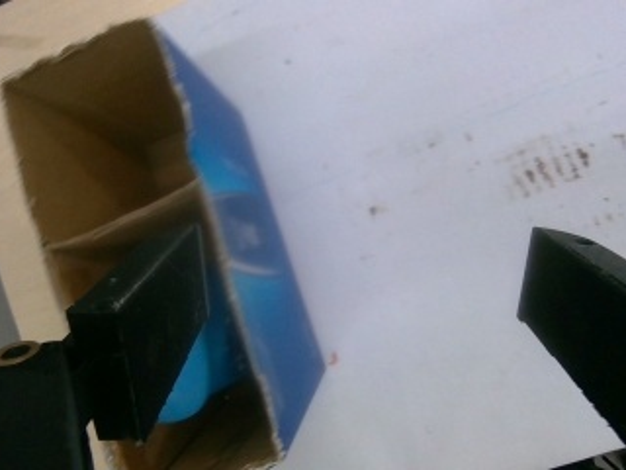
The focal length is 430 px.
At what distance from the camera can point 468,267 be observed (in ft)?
1.186

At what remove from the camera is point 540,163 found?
35.3 centimetres

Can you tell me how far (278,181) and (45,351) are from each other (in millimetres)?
326

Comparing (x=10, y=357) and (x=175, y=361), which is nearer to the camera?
(x=10, y=357)

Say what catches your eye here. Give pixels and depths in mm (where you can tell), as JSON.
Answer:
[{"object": "open blue box", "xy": [249, 284], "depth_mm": 246}, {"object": "cardboard divider", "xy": [116, 228], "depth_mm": 232}, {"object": "blue bottle", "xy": [184, 386]}]

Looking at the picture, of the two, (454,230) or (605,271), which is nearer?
(605,271)

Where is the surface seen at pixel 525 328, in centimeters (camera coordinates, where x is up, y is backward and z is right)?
(-7.9, -35.5, 18.0)

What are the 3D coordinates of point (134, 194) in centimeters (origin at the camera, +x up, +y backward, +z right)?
(3.3, -34.9, -14.6)

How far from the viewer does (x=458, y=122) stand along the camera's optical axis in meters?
0.363

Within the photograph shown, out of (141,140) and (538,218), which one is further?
(141,140)

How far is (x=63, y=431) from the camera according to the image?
0.052 m

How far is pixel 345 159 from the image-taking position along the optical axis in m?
0.377

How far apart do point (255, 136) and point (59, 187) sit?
0.571 feet

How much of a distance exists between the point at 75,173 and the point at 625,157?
421 millimetres

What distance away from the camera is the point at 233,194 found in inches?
10.83

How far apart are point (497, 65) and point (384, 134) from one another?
112 millimetres

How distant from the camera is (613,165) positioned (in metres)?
0.345

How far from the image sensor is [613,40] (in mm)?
346
